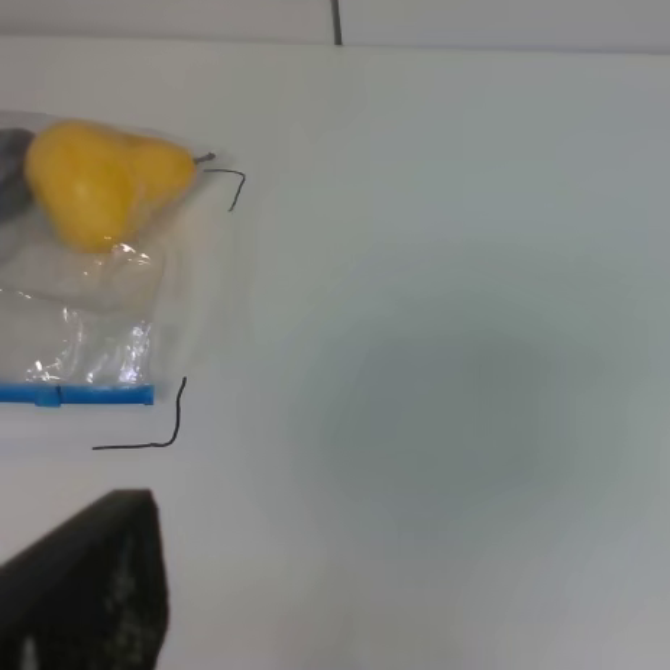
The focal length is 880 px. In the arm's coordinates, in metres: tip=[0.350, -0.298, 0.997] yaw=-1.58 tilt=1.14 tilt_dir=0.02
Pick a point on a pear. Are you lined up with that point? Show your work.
Pear: at (97, 178)
Going straight down, the gripper lands: below the picture
Gap right in the picture ≈ -0.207 m
Gap up in the picture ≈ 0.339 m
Picture right, in the arm's axes = (cos(yaw), sin(yaw)) = (cos(-1.58), sin(-1.58)) = (-0.009, -1.000)
Picture up, in the arm's axes = (-sin(yaw), cos(yaw)) = (1.000, -0.009)
Move = gap right * picture right + gap up * picture up = -0.207 * (-0.009, -1.000) + 0.339 * (1.000, -0.009) = (0.341, 0.204) m
Goal = tip + move = (0.350, -0.298) + (0.341, 0.204) = (0.691, -0.094) m
Distance to move = sqrt(0.341^2 + 0.204^2) = 0.397 m
Lined up (within 0.02 m)? 0.397 >= 0.02, so no
